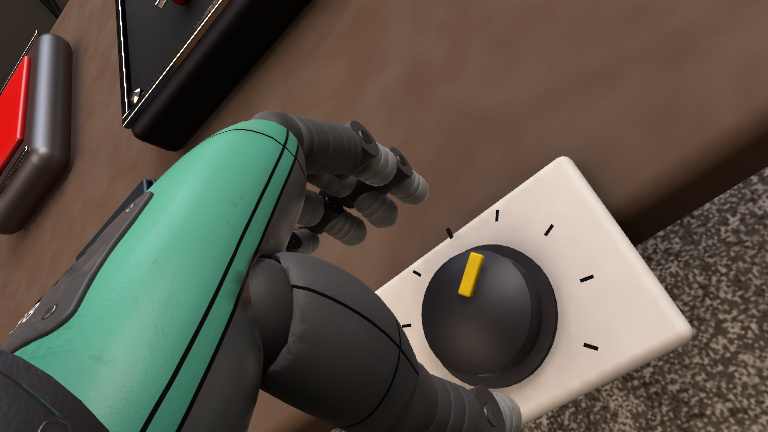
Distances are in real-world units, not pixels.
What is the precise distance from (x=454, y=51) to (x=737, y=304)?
0.753 m

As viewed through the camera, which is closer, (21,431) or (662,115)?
(21,431)

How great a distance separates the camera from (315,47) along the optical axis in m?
0.389

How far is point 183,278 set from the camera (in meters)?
0.086

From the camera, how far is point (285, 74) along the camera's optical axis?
0.406 m

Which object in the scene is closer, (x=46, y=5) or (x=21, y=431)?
(x=21, y=431)

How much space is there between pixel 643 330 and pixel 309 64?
296mm

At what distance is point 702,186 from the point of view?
0.216 meters

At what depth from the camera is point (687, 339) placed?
17.9 cm

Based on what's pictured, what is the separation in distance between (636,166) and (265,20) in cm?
30.0

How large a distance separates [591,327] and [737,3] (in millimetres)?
143

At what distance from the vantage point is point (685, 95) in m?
0.211

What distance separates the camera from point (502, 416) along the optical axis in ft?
0.500

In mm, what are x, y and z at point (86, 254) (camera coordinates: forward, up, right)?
(100, -7, -58)

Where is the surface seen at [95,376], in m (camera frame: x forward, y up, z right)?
(0.071, -0.022, -0.040)

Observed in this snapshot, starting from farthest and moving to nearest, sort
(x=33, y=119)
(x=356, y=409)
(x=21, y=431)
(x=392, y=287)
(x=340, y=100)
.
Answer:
(x=33, y=119)
(x=340, y=100)
(x=392, y=287)
(x=356, y=409)
(x=21, y=431)

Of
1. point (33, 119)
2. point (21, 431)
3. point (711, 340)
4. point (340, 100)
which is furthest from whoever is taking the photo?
point (711, 340)

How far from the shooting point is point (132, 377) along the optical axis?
0.072 meters

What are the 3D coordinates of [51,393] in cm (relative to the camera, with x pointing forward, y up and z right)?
(6.5, -2.3, -4.2)

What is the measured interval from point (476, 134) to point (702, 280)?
75.2 centimetres

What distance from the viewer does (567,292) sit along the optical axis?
20.7 centimetres

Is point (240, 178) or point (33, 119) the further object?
point (33, 119)
